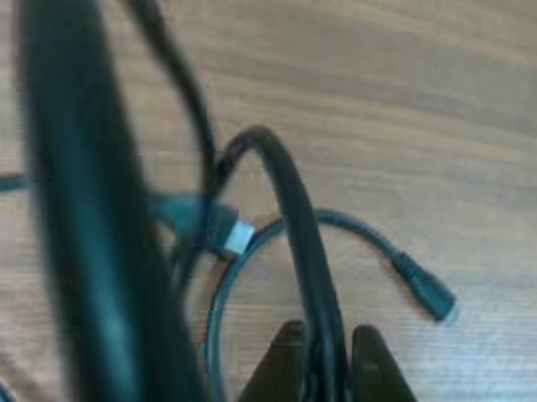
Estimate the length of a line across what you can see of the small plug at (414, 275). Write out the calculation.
True size ~ 4.1 cm
Edges: (394, 255), (451, 312)
Size in pixels = sqrt((451 - 394)**2 + (312 - 255)**2) = 81 px
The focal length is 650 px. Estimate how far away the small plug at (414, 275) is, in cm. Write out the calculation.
Depth = focal length * true size / size in pixels = 650 * 4.1 / 81 = 32.9 cm
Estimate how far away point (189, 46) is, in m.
0.318
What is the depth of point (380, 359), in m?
0.080
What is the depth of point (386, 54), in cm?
38.3
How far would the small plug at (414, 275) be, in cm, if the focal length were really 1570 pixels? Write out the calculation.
Depth = focal length * true size / size in pixels = 1570 * 4.1 / 81 = 79.5 cm
